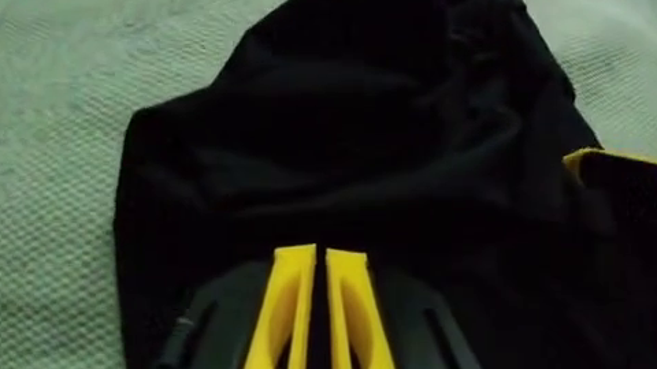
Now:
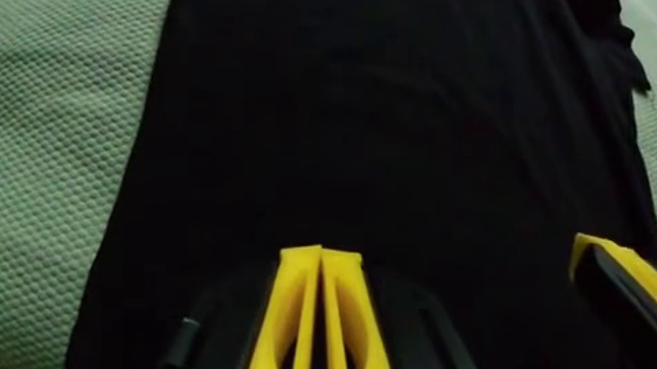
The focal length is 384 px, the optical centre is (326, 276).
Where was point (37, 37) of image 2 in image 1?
out of view
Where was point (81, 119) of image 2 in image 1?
out of view
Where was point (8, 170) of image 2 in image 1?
out of view
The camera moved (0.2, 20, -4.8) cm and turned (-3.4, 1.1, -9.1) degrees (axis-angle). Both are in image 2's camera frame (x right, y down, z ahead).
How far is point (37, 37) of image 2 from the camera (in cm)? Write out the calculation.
In image 1: out of view, so can't triangulate
Depth: about 30.6 cm
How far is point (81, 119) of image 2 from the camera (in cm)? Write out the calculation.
In image 1: out of view, so can't triangulate
Depth: about 31.2 cm
